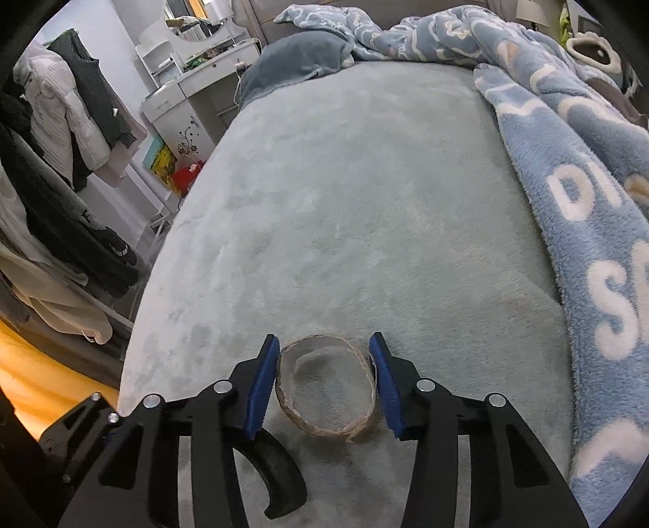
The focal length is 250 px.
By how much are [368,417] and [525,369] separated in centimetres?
8.4

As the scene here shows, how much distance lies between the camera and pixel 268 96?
0.544m

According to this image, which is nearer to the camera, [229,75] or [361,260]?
[361,260]

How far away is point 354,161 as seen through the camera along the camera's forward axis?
22.3cm

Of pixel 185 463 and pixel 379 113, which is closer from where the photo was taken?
pixel 185 463

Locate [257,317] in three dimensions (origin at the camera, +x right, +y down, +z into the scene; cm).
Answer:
(-4.3, 2.8, 15.6)

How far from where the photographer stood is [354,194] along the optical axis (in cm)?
19.5

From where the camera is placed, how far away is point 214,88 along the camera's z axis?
1.112 meters

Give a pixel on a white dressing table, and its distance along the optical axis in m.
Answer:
(190, 94), 0.968 m

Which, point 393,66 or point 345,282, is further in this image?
point 393,66

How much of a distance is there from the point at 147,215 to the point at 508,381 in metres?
1.550

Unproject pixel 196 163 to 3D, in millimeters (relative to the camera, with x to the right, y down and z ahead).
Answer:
(-803, -691, 1303)

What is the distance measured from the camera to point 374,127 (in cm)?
25.7

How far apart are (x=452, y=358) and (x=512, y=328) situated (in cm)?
3.8

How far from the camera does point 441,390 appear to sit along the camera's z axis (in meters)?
0.069

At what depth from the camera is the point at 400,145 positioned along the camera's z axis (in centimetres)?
22.1

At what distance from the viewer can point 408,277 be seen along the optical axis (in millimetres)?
140

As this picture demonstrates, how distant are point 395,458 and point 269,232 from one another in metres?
0.181

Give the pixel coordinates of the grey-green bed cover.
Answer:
[345,202]

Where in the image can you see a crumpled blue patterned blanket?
(575, 171)

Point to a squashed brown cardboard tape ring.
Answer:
(326, 430)
